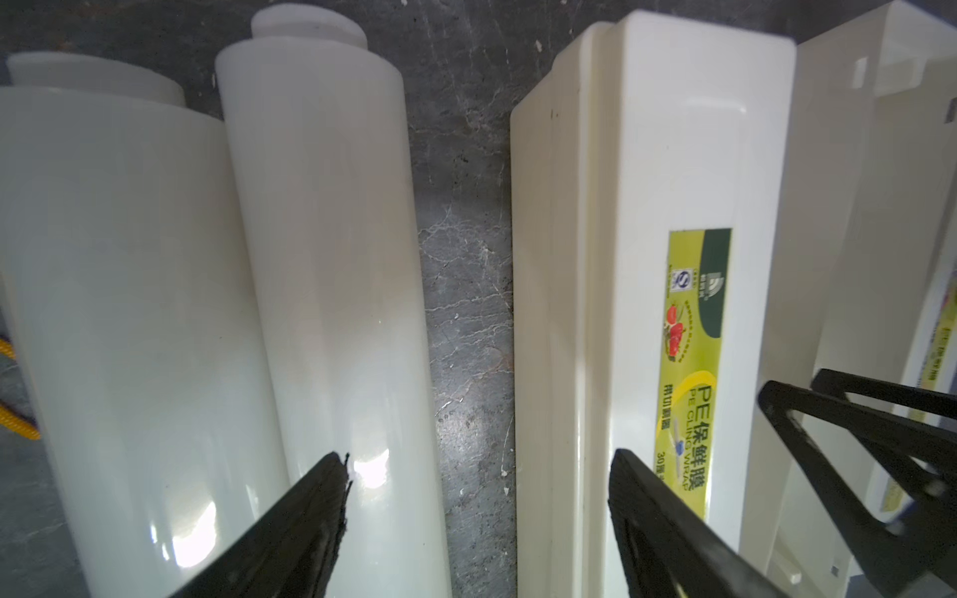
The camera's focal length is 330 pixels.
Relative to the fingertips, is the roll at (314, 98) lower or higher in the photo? Higher.
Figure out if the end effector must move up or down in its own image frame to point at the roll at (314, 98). Up.
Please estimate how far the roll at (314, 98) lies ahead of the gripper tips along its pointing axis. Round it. Approx. 6 cm.
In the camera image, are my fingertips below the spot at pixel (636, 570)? No.
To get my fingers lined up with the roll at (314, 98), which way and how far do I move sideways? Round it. 5 cm left.
